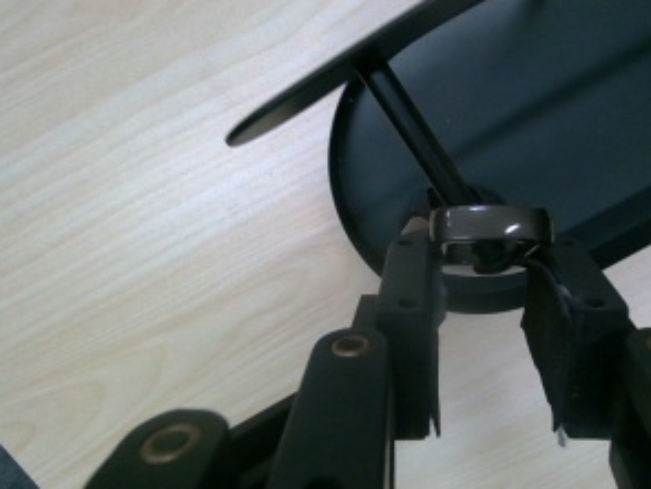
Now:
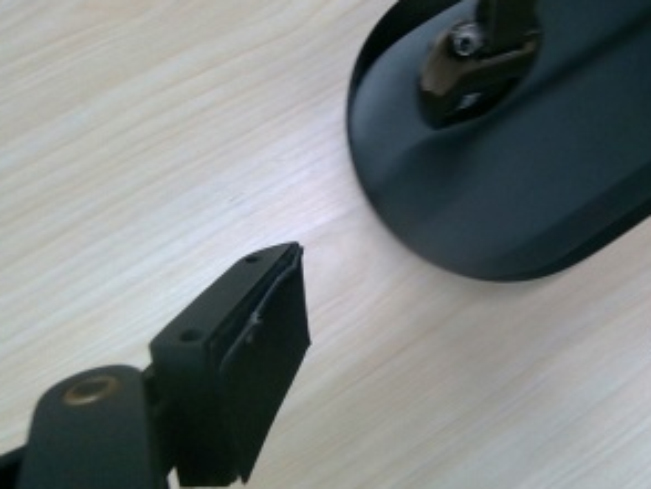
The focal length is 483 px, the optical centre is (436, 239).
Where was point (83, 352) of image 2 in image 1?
[107, 331]
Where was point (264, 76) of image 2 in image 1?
[257, 88]
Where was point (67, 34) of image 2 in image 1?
[65, 37]
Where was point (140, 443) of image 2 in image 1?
on the gripper
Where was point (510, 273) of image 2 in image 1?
[483, 291]
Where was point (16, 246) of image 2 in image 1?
[42, 240]
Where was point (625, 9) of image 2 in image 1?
[640, 29]
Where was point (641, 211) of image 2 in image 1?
[618, 243]
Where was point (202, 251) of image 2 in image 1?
[203, 253]
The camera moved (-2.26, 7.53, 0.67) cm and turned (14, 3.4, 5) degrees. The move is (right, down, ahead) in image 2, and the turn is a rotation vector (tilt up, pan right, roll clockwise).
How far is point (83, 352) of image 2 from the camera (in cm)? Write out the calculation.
In image 1: (107, 331)
Lens distortion: small
Corrected for the turn = (107, 331) rotated by (-14, -3.4, -5) degrees = (46, 505)
Parallax in y = 505 - 352 = 153 px
Pixels from centre = 505 - 239 = 266 px
Depth = (focal length * move down - pixels from centre * move ahead) / parallax = (483 * 7.53 - 266 * 0.67) / 153 = (3636.99 - 178.22) / 153 = 3458.77 / 153 = 22.6 cm
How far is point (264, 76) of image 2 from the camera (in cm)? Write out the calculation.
In image 1: (257, 88)
Lens distortion: small
Corrected for the turn = (257, 88) rotated by (-14, -3.4, -5) degrees = (224, 225)
Parallax in y = 225 - 76 = 149 px
Pixels from centre = 225 - 239 = -14 px
Depth = (focal length * move down - pixels from centre * move ahead) / parallax = (483 * 7.53 - (-14) * 0.67) / 149 = (3636.99 - (-9.38)) / 149 = 3646.37 / 149 = 24.5 cm
